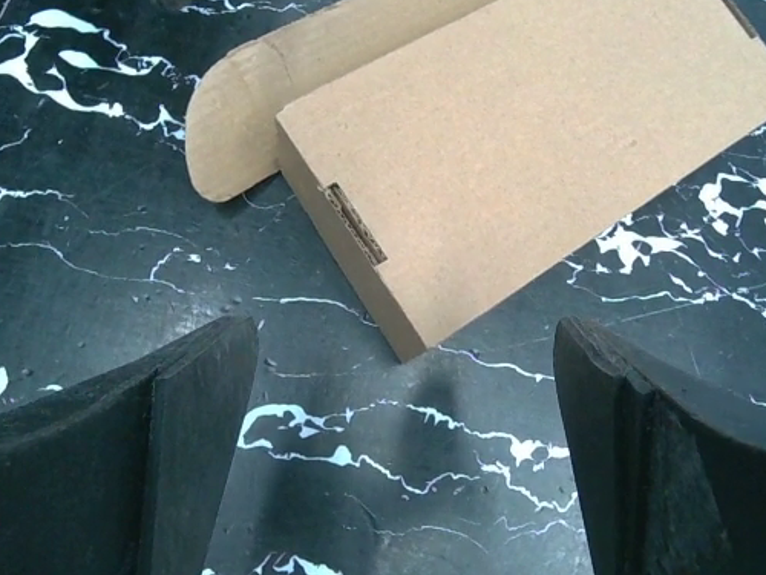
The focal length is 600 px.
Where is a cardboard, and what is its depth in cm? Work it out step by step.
Pixel: (455, 164)
Edges: (461, 17), (603, 230)
Apparent span = √((603 - 461)² + (230 - 17)²) = 256 px
Actual span ≈ 9.1 cm
Depth = focal length × actual span / apparent span = 600 × 9.1 / 256 = 21.3 cm
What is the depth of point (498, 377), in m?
0.238
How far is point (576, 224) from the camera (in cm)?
20.3
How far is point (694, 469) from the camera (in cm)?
7.7
